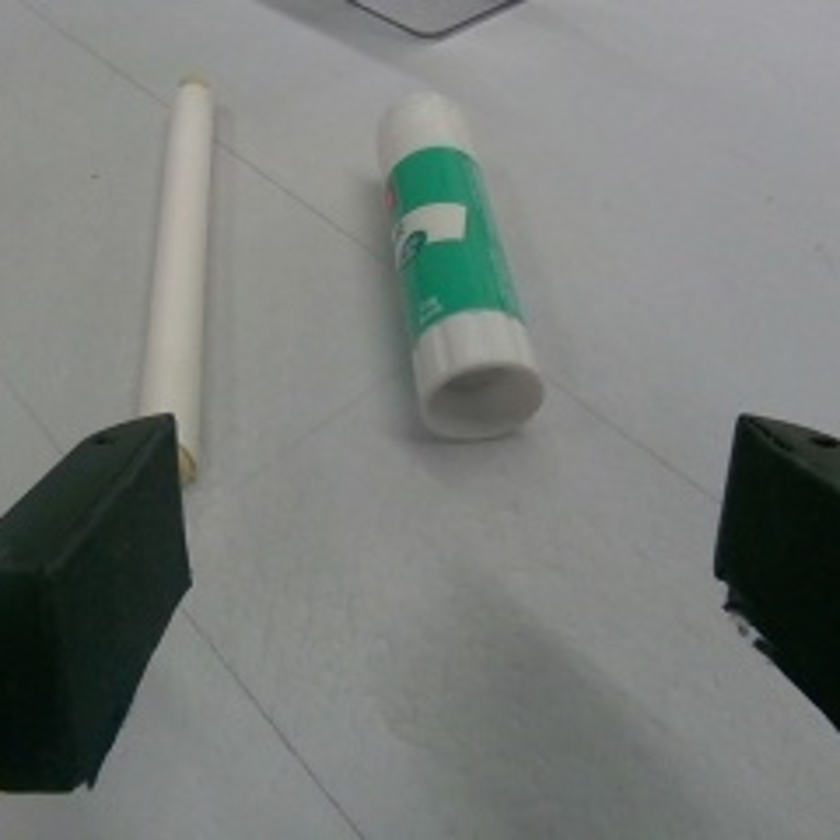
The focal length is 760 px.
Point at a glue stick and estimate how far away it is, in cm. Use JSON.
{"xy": [453, 264], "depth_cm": 16.0}
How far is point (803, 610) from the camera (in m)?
0.083
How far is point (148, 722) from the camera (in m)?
0.129
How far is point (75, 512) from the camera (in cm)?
7.2
